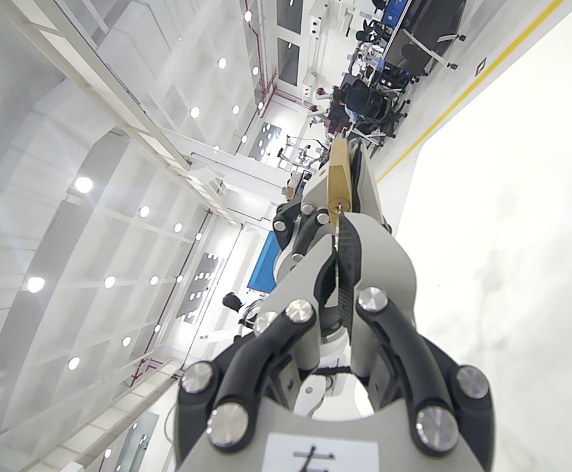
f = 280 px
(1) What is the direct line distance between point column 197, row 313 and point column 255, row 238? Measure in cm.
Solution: About 206.4 centimetres.
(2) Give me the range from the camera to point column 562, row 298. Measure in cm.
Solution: About 19.5 centimetres.
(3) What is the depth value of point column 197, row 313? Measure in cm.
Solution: About 641.8 centimetres.
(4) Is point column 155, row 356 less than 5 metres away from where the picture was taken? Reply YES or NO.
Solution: NO.
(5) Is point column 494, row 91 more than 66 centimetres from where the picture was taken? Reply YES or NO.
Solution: NO.
